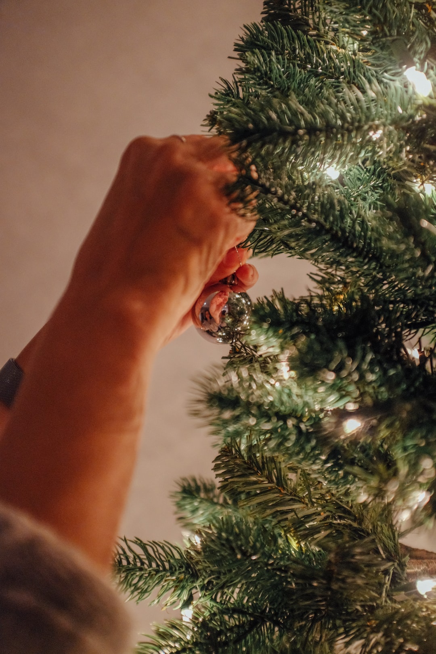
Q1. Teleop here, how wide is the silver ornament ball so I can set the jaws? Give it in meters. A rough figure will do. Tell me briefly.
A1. 0.03 m

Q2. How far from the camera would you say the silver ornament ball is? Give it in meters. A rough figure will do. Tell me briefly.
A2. Looks like 0.28 m.

